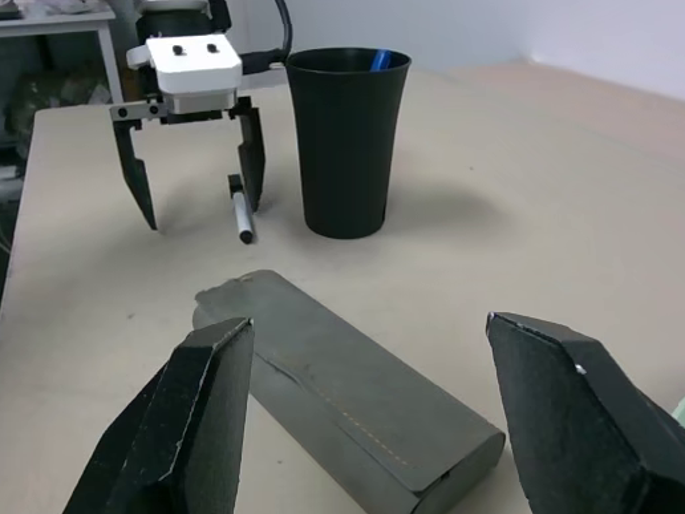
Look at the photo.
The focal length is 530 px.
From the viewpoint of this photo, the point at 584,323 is 291 mm away.
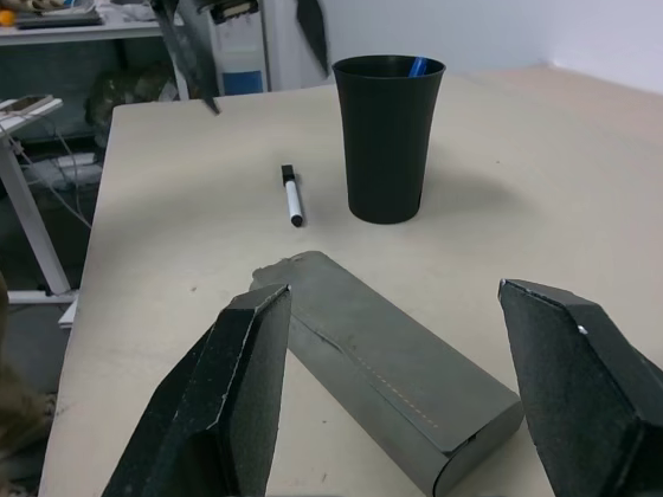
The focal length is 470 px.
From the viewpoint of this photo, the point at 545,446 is 80 mm away.
